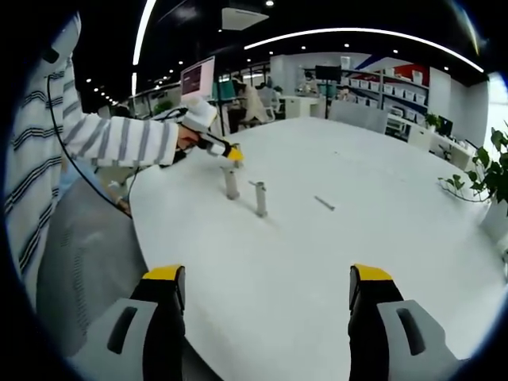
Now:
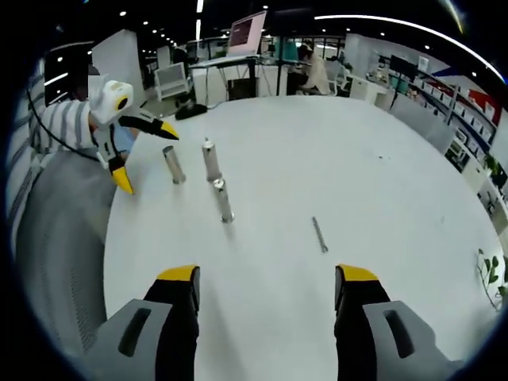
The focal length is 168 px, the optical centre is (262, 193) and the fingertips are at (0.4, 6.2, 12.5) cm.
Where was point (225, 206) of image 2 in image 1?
[263, 201]
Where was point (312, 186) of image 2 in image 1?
[303, 180]
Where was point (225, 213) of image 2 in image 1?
[262, 207]
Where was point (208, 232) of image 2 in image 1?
[254, 226]
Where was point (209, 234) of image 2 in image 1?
[256, 226]
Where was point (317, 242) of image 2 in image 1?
[325, 207]
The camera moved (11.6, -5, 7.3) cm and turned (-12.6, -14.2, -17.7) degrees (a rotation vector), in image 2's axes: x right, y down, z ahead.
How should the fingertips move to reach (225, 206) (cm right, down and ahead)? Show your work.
Match in image 1: (263, 201)
Lens distortion: small
With the camera's turn undone = (263, 201) rotated by (12.6, 14.2, 17.7) degrees = (309, 170)
Parallax in x = 309 - 225 = 84 px
Pixels from centre = 309 - 262 = 47 px
Depth = (focal length * move right - pixels from centre * move ahead) / parallax = (168 * 11.6 - 47 * 7.3) / 84 = (1948.8 - 343.1) / 84 = 1605.7 / 84 = 19.1 cm
Right of the camera = (x - centre x) * depth / focal length = (225 - 262) * 19.1 / 168 = -4.2 cm
Down from the camera = (y - centre y) * depth / focal length = (206 - 193) * 19.1 / 168 = 1.5 cm
Offset = (right, down, depth) - fingertips = (-4.2, 1.5, 19.1) - (0.4, 6.2, 12.5) = (-4.6, -4.7, 6.6) cm
Is that point where the fingertips would close? no
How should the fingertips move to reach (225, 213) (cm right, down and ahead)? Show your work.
Match in image 1: (262, 207)
Lens distortion: small
With the camera's turn undone = (262, 207) rotated by (12.6, 14.2, 17.7) degrees = (305, 176)
Parallax in x = 305 - 225 = 80 px
Pixels from centre = 305 - 262 = 43 px
Depth = (focal length * move right - pixels from centre * move ahead) / parallax = (168 * 11.6 - 43 * 7.3) / 80 = (1948.8 - 313.9) / 80 = 1634.9 / 80 = 20.4 cm
Right of the camera = (x - centre x) * depth / focal length = (225 - 262) * 20.4 / 168 = -4.5 cm
Down from the camera = (y - centre y) * depth / focal length = (213 - 193) * 20.4 / 168 = 2.4 cm
Offset = (right, down, depth) - fingertips = (-4.5, 2.4, 20.4) - (0.4, 6.2, 12.5) = (-4.9, -3.8, 7.9) cm
Is that point where the fingertips would close? no
